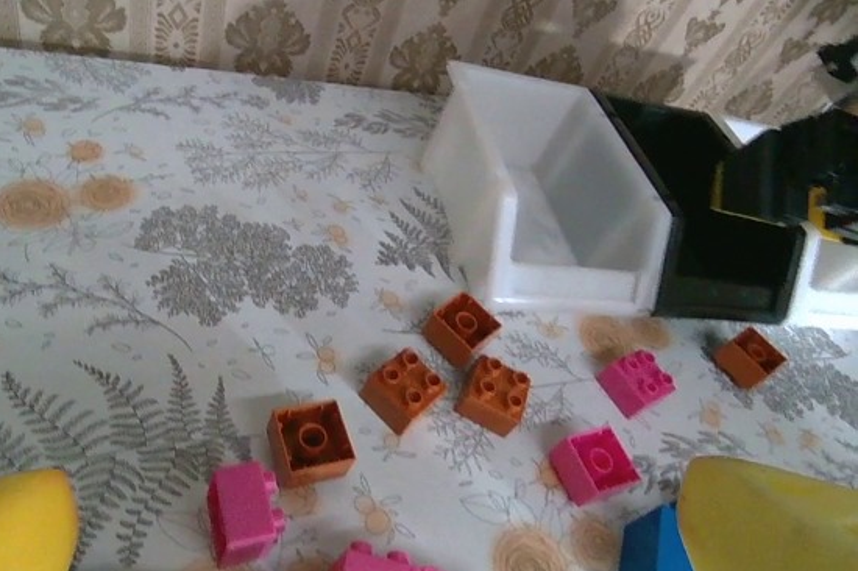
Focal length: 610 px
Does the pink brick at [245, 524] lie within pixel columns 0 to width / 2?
yes
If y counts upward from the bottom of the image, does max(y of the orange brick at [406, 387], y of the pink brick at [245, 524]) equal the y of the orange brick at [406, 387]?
yes
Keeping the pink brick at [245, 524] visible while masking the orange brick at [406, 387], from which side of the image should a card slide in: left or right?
right
